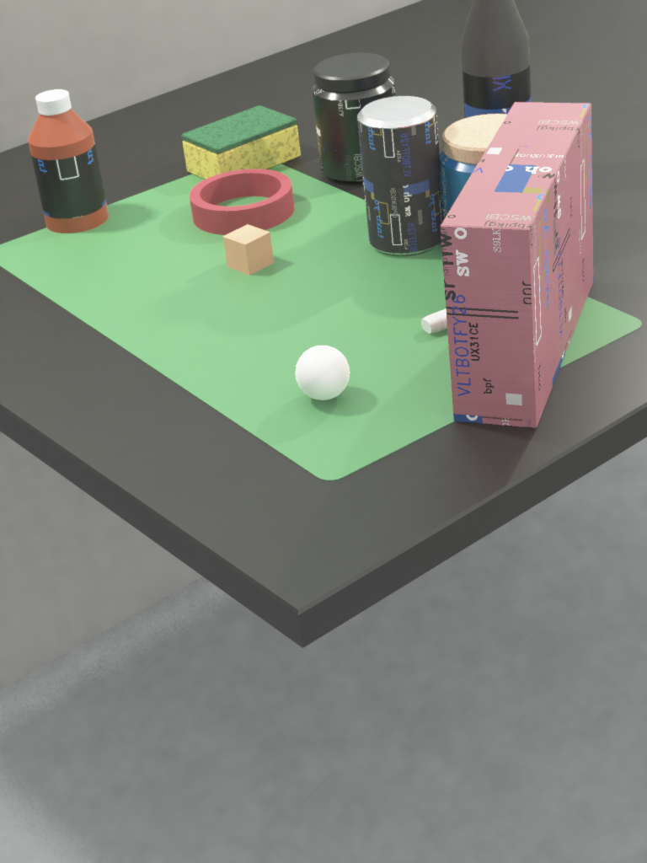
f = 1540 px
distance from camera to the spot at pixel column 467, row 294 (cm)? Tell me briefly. 103cm, roughly.
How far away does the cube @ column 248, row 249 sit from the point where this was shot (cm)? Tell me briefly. Depth: 131cm.
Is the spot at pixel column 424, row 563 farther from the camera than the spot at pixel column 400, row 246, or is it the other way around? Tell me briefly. The spot at pixel column 400, row 246.
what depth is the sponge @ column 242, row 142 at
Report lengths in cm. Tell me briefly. It's about 149cm away.
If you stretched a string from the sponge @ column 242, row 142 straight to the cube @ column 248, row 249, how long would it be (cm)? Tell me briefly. Close to 21cm.
